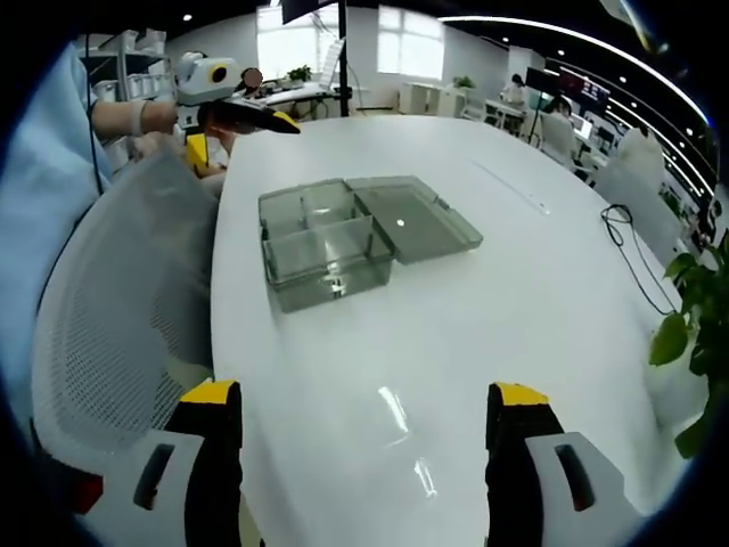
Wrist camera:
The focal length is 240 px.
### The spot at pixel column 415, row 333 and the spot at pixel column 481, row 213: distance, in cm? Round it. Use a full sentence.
The real-world distance between the spot at pixel column 415, row 333 and the spot at pixel column 481, row 213 is approximately 25 cm.

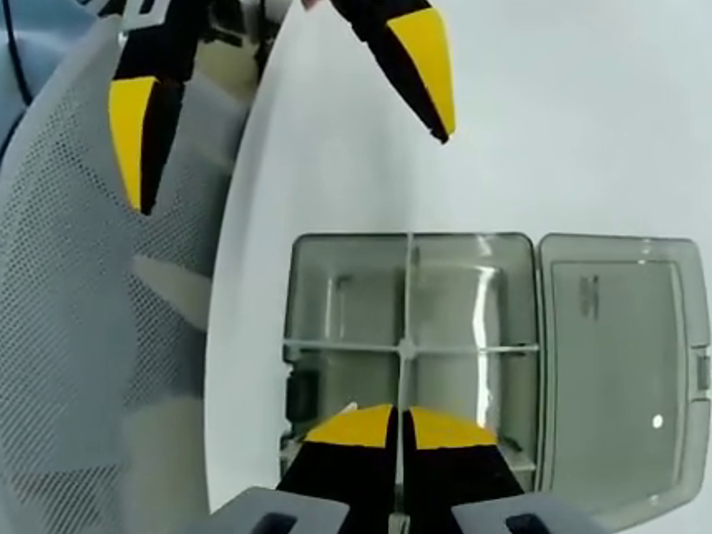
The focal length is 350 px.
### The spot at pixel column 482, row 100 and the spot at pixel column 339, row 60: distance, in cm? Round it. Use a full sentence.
The real-world distance between the spot at pixel column 482, row 100 and the spot at pixel column 339, row 60 is approximately 13 cm.

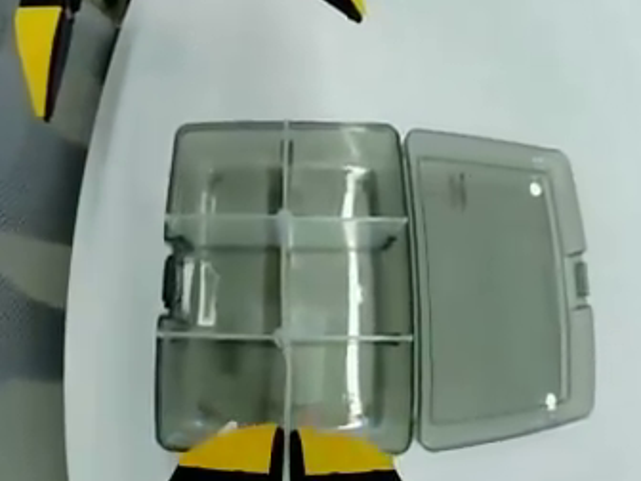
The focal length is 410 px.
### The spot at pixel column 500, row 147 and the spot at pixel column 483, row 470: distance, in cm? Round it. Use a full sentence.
The real-world distance between the spot at pixel column 500, row 147 and the spot at pixel column 483, row 470 is approximately 19 cm.

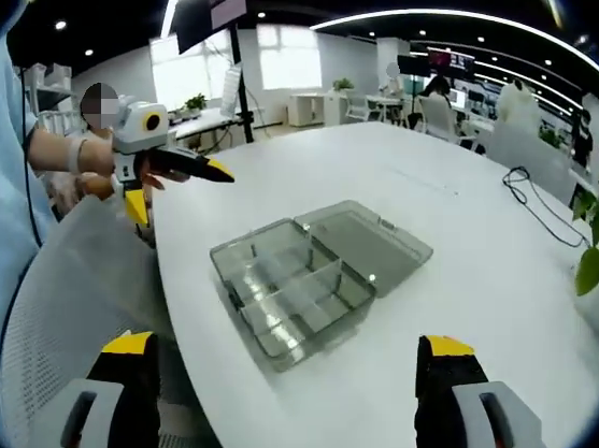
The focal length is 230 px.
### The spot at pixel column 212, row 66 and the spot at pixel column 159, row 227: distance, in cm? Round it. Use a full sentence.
The real-world distance between the spot at pixel column 212, row 66 and the spot at pixel column 159, row 227 is approximately 482 cm.

